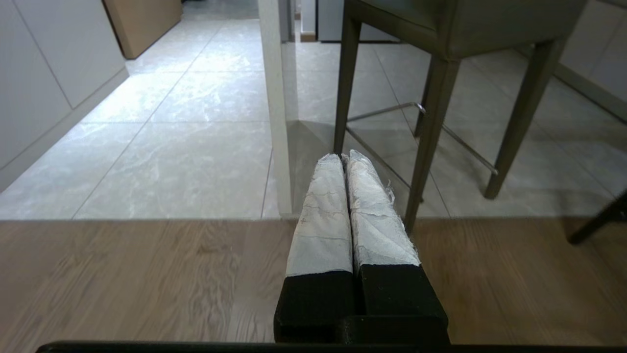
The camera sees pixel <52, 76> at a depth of 134 centimeters.
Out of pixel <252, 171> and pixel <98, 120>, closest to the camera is pixel <252, 171>.
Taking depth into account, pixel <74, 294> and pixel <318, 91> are 137 centimeters apart.
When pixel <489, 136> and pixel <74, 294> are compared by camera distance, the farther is pixel <489, 136>.
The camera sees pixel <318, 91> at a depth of 174 centimeters.
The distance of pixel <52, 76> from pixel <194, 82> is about 66 centimeters.
